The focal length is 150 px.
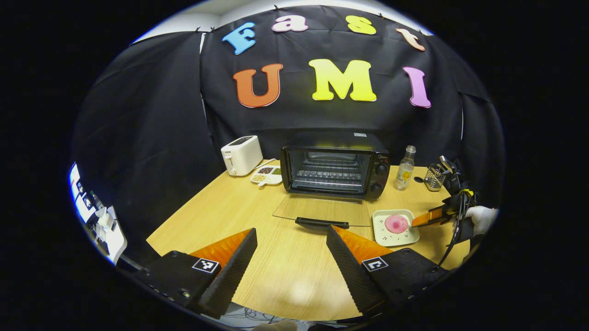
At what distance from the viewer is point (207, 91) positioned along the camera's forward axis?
66.1cm

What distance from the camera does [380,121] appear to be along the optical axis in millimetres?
618

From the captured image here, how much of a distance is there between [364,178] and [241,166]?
1.608ft

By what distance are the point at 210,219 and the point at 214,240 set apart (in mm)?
100

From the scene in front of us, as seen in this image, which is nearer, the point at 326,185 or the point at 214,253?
the point at 214,253

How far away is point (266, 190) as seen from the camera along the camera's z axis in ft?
1.787

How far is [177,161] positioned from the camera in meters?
0.633

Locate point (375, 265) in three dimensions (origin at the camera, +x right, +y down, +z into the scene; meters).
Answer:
(0.051, 0.068, 0.061)

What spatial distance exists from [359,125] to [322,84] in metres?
0.300

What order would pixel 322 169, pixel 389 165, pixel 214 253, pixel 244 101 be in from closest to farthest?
pixel 214 253 < pixel 389 165 < pixel 322 169 < pixel 244 101

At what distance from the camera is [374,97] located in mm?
568

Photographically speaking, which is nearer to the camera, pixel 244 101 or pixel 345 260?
pixel 345 260

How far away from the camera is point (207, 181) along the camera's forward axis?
32.92 inches

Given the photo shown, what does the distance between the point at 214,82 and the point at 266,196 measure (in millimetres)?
800

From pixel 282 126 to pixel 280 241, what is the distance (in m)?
0.630

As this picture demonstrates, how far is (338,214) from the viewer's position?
0.400m

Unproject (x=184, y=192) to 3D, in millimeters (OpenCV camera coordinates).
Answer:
(-647, 164, 695)

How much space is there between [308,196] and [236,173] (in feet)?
1.145

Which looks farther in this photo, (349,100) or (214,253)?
(349,100)

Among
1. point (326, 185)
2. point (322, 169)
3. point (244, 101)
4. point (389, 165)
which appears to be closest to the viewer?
point (389, 165)

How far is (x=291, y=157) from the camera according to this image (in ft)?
1.532

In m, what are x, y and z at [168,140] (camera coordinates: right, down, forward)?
(-0.660, -0.171, 0.559)

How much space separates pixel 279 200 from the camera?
490 millimetres
